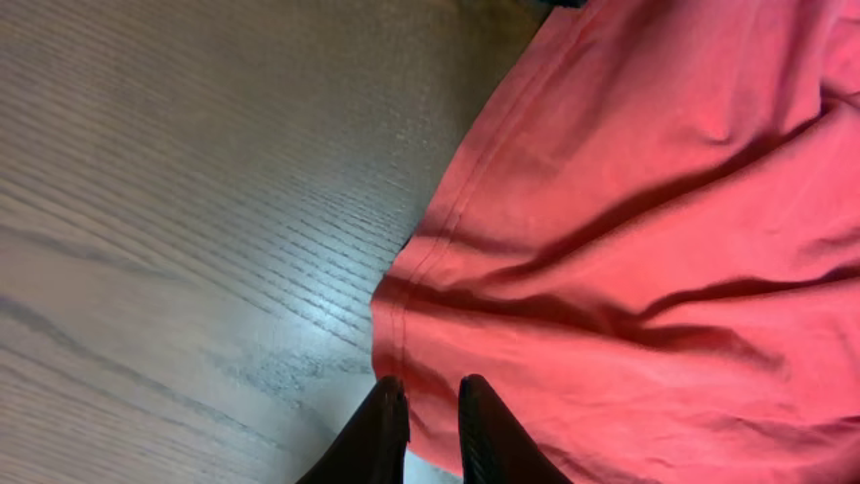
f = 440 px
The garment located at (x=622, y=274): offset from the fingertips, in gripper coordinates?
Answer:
right 103 millimetres; down 47 millimetres; forward 133 millimetres
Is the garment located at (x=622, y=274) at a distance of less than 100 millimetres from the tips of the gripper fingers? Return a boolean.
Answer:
false
